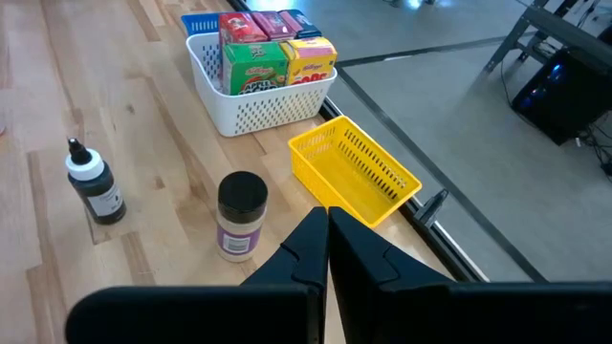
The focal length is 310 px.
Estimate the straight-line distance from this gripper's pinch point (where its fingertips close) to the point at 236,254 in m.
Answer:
0.251

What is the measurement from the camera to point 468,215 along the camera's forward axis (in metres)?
1.590

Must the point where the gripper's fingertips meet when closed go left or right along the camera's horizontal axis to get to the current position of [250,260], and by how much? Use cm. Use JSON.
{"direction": "left", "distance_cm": 7.1}

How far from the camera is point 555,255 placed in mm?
1546

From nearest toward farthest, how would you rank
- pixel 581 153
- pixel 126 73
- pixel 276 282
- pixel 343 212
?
pixel 276 282 → pixel 343 212 → pixel 126 73 → pixel 581 153

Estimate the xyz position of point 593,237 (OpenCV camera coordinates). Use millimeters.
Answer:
(1570, 358, 1678)

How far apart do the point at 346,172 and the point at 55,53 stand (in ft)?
1.618

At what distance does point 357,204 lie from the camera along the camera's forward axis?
0.430 metres

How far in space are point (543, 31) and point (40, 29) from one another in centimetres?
276.4

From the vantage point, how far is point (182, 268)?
333 mm

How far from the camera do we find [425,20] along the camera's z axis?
3.022m

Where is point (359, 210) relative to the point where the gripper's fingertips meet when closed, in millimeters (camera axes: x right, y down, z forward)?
(64, 35, 315)

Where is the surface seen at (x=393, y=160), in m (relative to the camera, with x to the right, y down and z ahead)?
(0.120, -0.015, 0.419)

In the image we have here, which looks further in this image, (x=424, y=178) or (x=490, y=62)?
(x=490, y=62)

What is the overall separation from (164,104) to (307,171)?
9.79 inches

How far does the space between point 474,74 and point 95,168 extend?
2880 mm

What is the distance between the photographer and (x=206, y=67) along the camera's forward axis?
1.604 ft

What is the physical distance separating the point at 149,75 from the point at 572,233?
211.2 cm

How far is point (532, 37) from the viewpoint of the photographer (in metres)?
2.570

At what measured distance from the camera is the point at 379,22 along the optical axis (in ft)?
9.149

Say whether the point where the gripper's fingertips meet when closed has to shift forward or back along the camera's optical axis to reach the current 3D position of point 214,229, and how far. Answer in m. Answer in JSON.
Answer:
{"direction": "forward", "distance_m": 0.259}

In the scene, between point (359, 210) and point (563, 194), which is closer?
point (359, 210)

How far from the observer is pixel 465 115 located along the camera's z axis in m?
2.148

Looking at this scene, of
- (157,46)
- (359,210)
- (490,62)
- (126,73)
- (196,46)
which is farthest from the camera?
(490,62)

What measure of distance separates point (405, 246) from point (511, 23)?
162.75 inches

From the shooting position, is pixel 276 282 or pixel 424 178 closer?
pixel 276 282

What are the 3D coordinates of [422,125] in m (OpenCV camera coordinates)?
(0.752, -0.291, 1.982)
